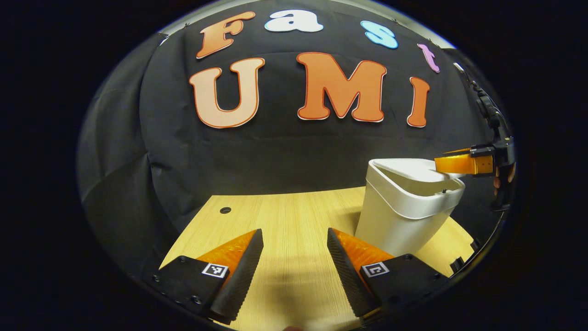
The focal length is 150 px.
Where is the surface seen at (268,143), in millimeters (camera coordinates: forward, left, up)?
(535, 96, 106)

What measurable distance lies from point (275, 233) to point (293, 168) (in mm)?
305

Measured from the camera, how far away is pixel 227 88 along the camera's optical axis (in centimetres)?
39.8

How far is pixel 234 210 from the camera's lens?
1.964 feet

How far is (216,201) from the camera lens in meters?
0.638

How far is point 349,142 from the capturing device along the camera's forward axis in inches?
21.96

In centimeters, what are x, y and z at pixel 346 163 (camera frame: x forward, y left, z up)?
(61.1, -22.8, 2.4)

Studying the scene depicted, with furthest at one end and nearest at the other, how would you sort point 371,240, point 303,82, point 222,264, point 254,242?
point 303,82 → point 371,240 → point 254,242 → point 222,264

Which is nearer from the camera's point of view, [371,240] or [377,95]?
[371,240]

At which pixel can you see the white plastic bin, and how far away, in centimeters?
(404,211), 18.1 centimeters

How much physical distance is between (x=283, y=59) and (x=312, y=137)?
350mm

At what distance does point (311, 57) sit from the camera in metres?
0.375

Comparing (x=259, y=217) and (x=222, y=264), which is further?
(x=259, y=217)

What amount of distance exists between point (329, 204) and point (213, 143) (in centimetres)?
57.4

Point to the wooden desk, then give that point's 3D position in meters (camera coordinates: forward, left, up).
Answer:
[294, 220], at (0.557, -0.002, -0.240)

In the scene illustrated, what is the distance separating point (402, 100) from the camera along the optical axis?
450 millimetres

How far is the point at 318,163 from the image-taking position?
1.993ft

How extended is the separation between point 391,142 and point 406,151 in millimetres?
135

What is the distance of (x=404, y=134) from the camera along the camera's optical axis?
53.4 cm
